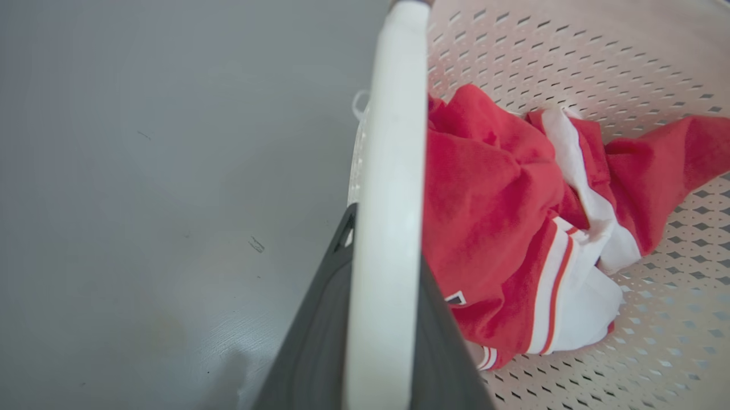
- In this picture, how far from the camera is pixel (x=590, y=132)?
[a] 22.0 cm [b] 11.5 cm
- [a]
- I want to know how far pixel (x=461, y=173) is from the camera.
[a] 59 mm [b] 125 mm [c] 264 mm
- [b]
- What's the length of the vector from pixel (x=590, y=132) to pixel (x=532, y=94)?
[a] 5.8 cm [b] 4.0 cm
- [a]
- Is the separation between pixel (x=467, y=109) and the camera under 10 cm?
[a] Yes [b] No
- [b]
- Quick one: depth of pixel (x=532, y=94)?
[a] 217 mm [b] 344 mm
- [a]
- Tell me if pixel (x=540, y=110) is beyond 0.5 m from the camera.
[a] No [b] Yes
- [a]
